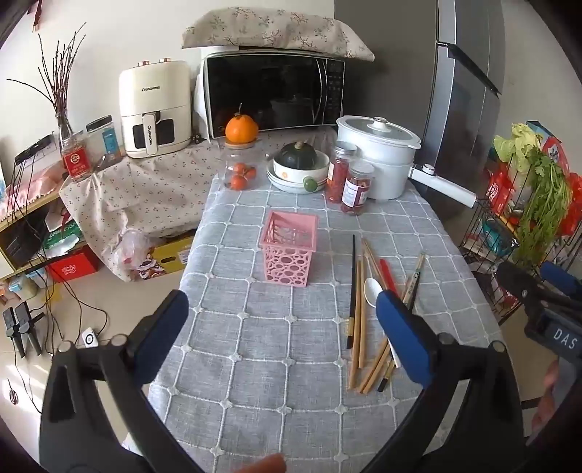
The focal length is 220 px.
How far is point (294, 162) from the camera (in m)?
0.534
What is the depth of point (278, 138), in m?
0.698
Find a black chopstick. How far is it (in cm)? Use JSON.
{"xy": [352, 299], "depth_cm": 33.5}
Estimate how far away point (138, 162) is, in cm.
55.2
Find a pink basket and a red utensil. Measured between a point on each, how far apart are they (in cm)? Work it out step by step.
Pink basket: at (290, 235), depth: about 35.4 cm
Red utensil: at (385, 268), depth: about 38.2 cm
Offset in the image plane: about 19.1 cm
Depth offset = 38.2 - 35.4 = 2.8 cm
Distance = sqrt(offset in the image plane^2 + depth offset^2) = sqrt(19.1^2 + 2.8^2) = 19.3 cm
